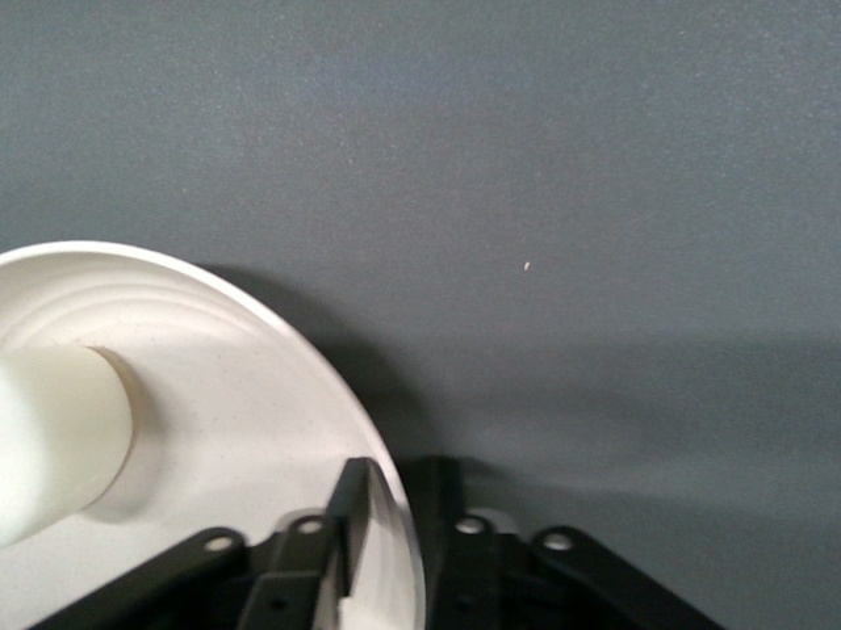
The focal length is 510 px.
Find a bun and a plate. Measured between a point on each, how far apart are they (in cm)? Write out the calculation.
Bun: pixel (54, 440), depth ≈ 14.2 cm
Plate: pixel (224, 433), depth ≈ 16.7 cm
Offset across the image ≈ 3.8 cm
Depth offset = 16.7 - 14.2 = 2.5 cm
Distance = sqrt(offset across the image^2 + depth offset^2) = sqrt(3.8^2 + 2.5^2) = 4.5 cm
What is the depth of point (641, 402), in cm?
14.9
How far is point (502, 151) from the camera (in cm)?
14.6
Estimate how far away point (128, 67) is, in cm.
16.2
